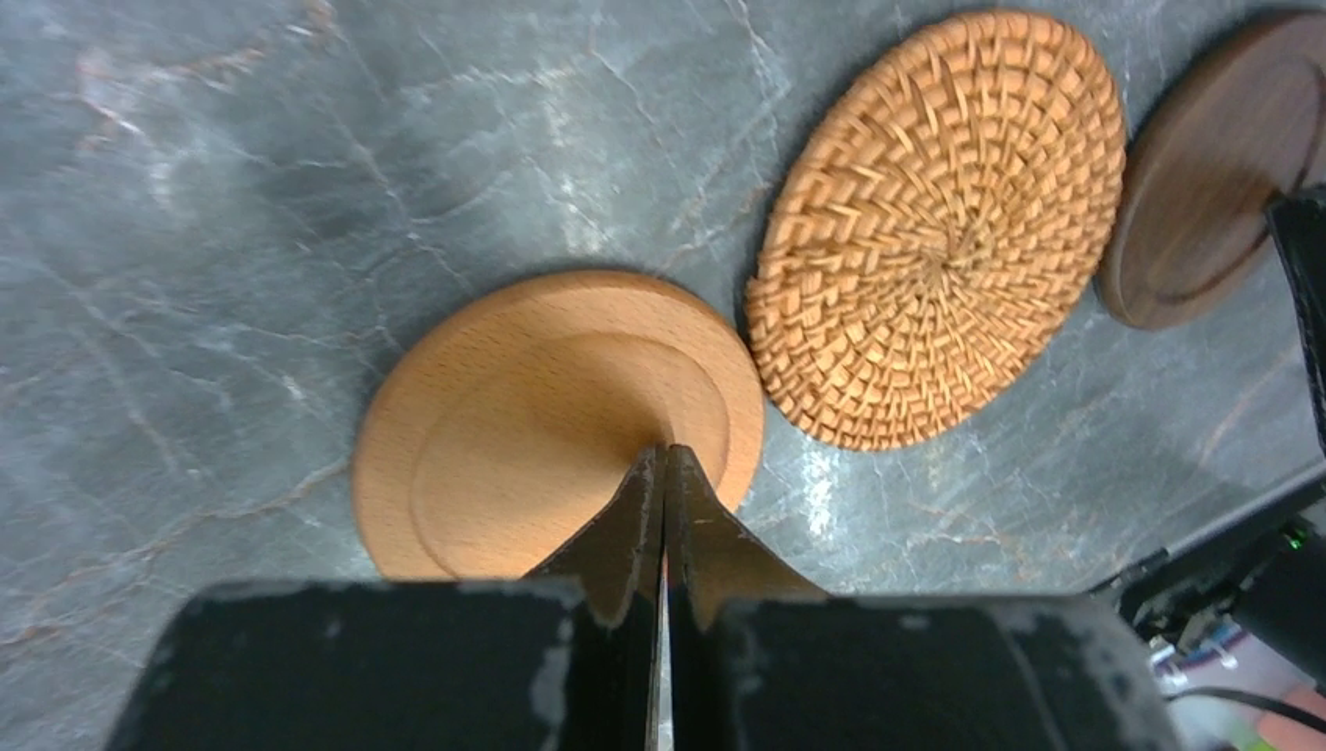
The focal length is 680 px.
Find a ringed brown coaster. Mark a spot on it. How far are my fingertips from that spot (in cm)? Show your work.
Where the fingertips would meet: at (664, 462), depth ≈ 14.9 cm
Ringed brown coaster: at (587, 366), depth ≈ 13.2 cm
Forward = object depth − fingertip depth = 13.2 − 14.9 = -1.7 cm
Right of the fingertips ≈ -1.5 cm
Down from the fingertips ≈ -2.1 cm
Total distance = √(forward² + right² + down²) = √((-1.7)² + (-1.5)² + (-2.1)²) = 3.1 cm
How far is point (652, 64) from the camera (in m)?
0.12
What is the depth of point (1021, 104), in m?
0.15
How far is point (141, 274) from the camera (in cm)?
10.0
